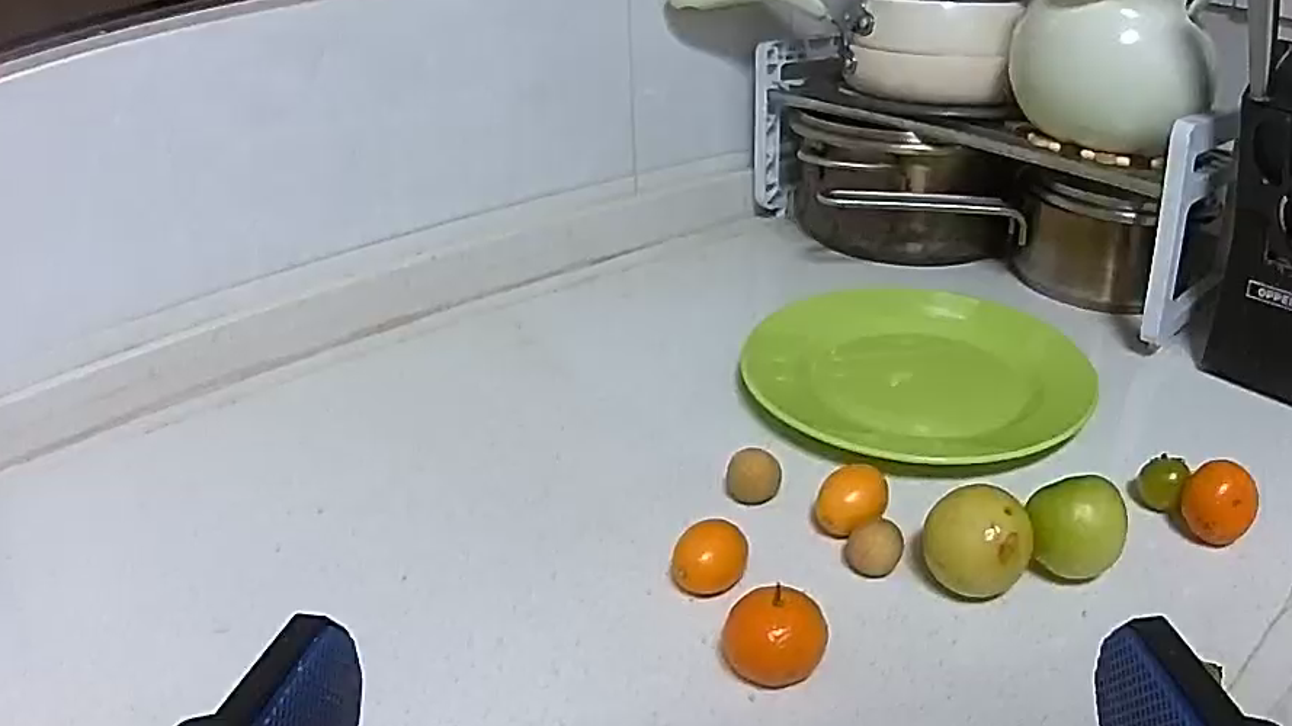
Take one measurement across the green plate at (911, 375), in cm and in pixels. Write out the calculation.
Real span ~ 21.9 cm
Opposite edges: (742, 357), (1096, 396)
Span in pixels = sqrt((1096 - 742)**2 + (396 - 357)**2) = 356 px
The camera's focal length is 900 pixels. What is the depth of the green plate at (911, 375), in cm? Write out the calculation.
Distance from the camera = focal length * real span / span in pixels = 900 * 21.9 / 356 = 55.4 cm
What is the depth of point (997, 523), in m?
0.363
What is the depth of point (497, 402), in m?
0.544
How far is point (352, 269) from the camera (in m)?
0.617
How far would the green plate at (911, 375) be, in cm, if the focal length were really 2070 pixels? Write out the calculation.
Distance from the camera = focal length * real span / span in pixels = 2070 * 21.9 / 356 = 127.3 cm
